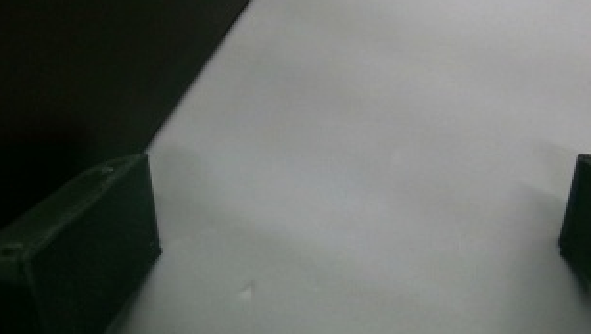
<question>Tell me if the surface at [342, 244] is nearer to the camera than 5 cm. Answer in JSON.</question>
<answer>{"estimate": false}</answer>
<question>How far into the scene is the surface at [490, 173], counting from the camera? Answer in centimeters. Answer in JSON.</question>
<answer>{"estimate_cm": 12.5}</answer>
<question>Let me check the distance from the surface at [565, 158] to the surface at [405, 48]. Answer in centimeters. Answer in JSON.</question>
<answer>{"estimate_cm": 6.3}</answer>
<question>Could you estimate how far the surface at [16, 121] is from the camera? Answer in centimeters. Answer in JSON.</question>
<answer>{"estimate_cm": 9.3}</answer>
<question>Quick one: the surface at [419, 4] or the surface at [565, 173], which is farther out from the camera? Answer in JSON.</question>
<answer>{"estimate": "surface at [419, 4]"}</answer>
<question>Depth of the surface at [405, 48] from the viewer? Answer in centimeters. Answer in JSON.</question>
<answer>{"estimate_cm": 14.3}</answer>
